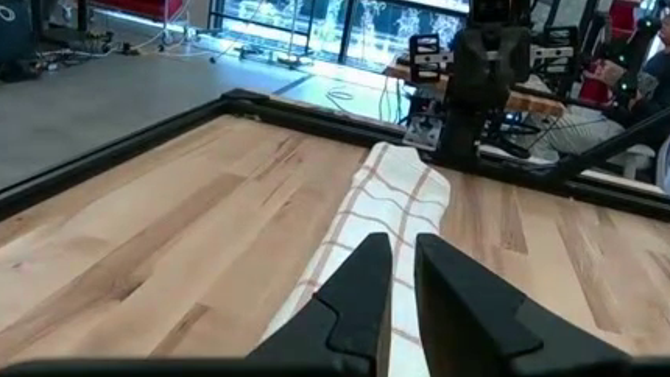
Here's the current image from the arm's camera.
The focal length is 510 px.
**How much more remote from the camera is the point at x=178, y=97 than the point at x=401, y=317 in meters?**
3.46 m.

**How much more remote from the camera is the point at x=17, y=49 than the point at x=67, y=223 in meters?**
3.16 m.

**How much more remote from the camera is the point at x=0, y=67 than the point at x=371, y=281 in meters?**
3.50 m.

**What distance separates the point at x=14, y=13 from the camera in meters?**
3.51 m.

